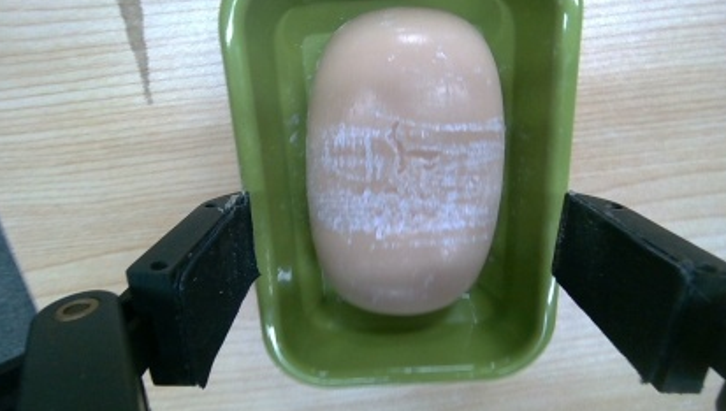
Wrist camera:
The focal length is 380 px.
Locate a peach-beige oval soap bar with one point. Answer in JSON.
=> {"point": [406, 162]}
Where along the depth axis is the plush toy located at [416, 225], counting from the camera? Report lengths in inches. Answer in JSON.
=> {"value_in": null}
